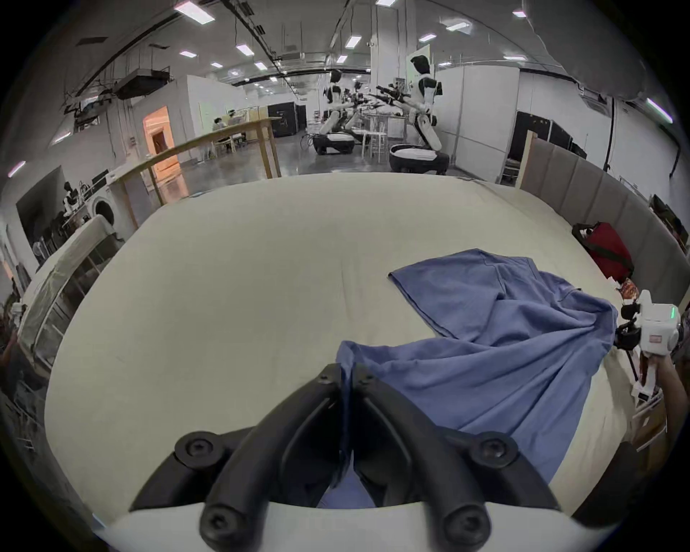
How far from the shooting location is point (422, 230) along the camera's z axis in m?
0.439

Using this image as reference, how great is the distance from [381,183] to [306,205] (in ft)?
1.004

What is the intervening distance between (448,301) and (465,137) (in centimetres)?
325.4

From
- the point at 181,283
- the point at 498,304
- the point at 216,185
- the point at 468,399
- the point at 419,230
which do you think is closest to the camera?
the point at 468,399

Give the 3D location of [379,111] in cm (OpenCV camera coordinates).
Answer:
(60.3, -290.9, 278.9)

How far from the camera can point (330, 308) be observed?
0.287 meters

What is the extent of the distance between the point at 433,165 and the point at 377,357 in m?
2.389

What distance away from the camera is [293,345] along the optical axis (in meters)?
0.244

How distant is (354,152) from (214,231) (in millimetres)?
3532

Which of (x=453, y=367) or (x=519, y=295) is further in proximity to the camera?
(x=519, y=295)

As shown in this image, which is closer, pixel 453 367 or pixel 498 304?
pixel 453 367

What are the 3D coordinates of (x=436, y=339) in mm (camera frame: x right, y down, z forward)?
(113, 78, 230)

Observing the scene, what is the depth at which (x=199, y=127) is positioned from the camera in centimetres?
395.0

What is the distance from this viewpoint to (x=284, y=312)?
0.282m

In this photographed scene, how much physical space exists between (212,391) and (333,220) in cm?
41.7

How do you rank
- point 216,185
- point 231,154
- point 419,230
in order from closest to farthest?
point 419,230 < point 216,185 < point 231,154

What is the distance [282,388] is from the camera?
0.663 ft

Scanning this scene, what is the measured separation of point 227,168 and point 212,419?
4.727m

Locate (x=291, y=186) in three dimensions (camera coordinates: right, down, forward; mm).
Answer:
(-195, -328, 679)

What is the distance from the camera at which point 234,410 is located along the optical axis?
0.178 meters

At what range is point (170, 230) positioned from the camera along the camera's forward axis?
510 mm

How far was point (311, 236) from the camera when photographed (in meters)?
0.425

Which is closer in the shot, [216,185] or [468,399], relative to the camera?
[468,399]
